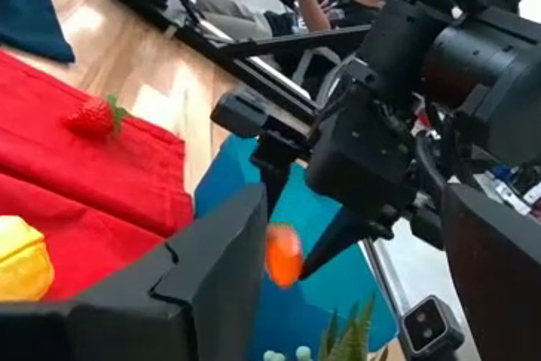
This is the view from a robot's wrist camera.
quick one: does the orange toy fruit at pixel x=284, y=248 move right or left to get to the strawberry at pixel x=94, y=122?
left
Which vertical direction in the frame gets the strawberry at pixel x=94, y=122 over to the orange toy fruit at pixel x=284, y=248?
down
